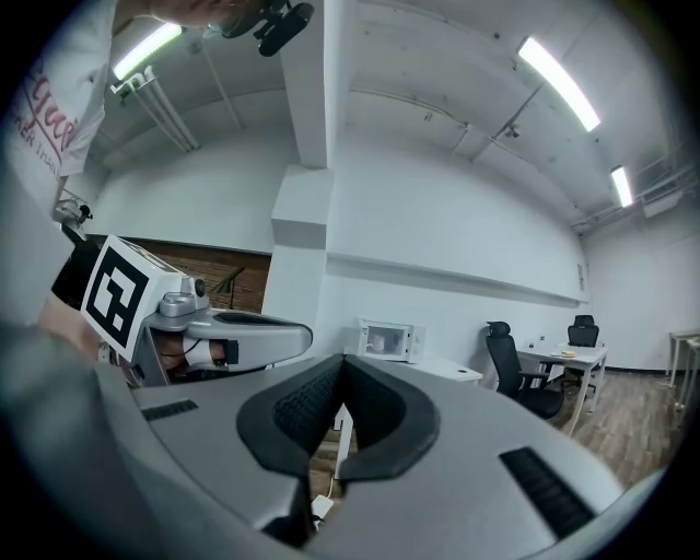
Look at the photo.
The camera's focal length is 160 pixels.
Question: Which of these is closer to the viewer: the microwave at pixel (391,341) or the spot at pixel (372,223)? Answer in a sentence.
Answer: It's the microwave at pixel (391,341).

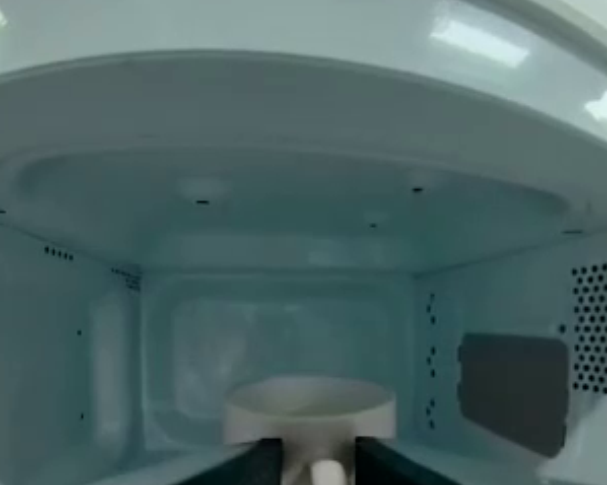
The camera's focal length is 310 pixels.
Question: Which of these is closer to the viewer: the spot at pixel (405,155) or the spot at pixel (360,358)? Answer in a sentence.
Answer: It's the spot at pixel (405,155).

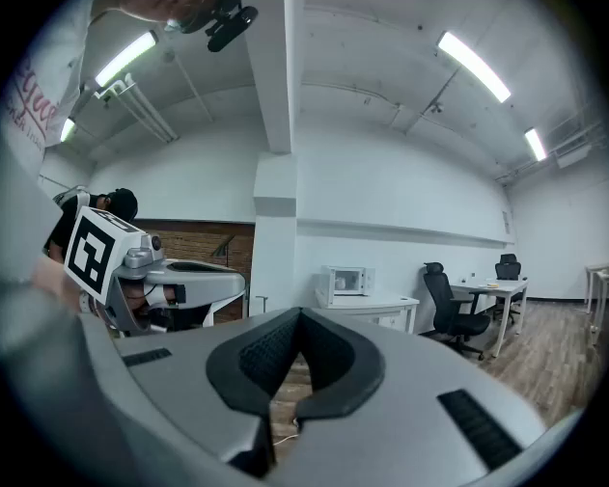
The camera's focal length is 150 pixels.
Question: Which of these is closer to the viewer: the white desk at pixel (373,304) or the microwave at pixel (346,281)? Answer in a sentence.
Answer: It's the white desk.

